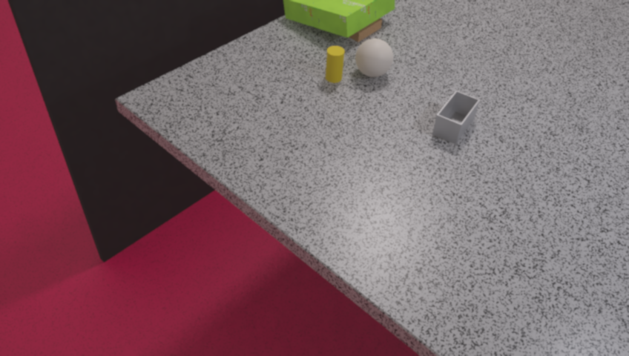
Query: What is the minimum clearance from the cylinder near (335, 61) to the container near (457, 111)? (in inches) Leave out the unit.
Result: 7.7
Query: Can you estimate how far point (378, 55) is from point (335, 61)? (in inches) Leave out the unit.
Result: 3.0
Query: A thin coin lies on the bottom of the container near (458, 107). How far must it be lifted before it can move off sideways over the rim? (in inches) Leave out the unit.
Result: 1.6
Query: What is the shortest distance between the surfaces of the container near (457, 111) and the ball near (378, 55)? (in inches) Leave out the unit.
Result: 5.1
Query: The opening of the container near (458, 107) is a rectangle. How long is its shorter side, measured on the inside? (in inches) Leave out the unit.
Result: 1.5
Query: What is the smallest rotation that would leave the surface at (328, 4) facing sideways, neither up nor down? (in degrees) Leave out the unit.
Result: 80
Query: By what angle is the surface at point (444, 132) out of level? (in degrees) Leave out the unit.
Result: 90
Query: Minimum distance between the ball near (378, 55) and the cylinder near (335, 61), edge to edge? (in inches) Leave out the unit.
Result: 1.0
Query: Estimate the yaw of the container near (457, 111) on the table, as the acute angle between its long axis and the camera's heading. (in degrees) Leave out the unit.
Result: 30
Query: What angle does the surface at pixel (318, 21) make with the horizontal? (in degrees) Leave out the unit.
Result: 90
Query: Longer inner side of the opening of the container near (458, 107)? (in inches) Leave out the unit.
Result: 2.9
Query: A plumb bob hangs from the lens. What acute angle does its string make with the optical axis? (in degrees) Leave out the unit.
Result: 44
